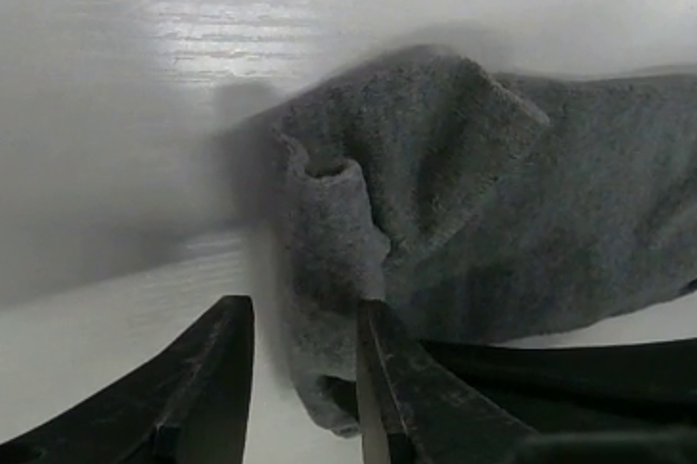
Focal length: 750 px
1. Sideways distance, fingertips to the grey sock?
Right by 52 mm.
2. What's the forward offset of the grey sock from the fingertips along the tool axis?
Roughly 44 mm.
